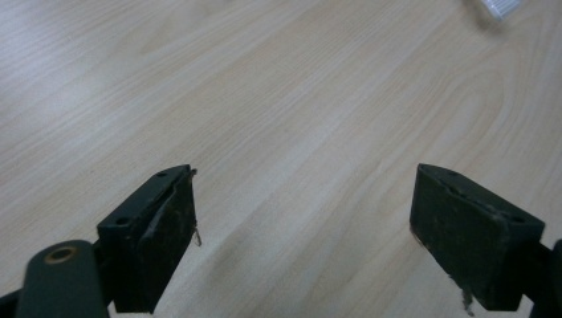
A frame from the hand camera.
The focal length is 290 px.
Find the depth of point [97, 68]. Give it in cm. Roughly 18.2 centimeters.
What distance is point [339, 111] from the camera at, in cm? Roughly 16.1 centimeters.
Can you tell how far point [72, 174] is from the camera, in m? Roughly 0.141 meters.
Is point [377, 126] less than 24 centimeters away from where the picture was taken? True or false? True.
